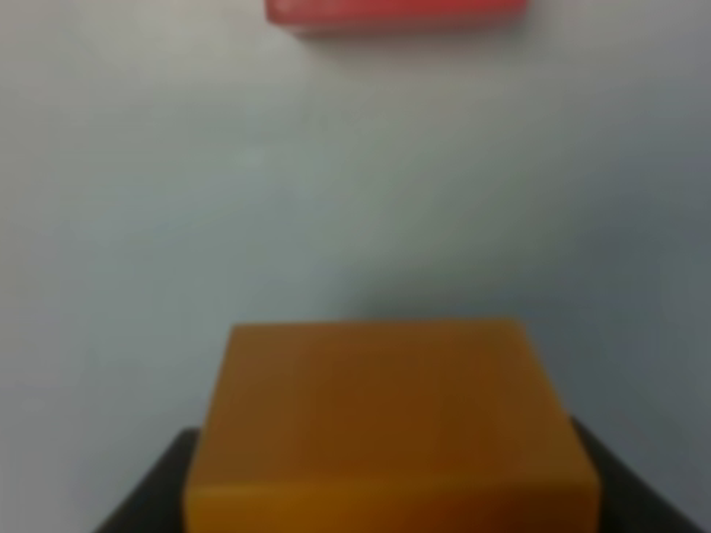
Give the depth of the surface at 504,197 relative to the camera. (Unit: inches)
Approx. 7.0 inches
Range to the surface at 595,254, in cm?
Approx. 18.1 centimeters
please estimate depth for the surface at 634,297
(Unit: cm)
Approx. 18.3 centimeters
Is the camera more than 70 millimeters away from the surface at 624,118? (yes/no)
Yes
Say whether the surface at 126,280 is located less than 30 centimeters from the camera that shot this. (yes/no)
Yes
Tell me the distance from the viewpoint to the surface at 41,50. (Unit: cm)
Approx. 17.2 centimeters
